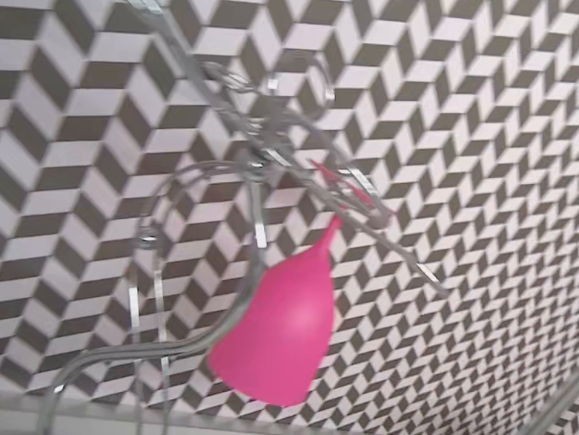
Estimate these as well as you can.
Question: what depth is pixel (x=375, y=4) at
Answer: Somewhere near 42.1 cm.

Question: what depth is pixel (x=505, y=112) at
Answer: Somewhere near 49.2 cm.

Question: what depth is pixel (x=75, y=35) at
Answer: Somewhere near 39.7 cm.

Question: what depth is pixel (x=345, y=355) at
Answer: Somewhere near 60.0 cm.

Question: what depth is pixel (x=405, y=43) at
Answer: Somewhere near 44.0 cm.

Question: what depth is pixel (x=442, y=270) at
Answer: Somewhere near 57.3 cm.

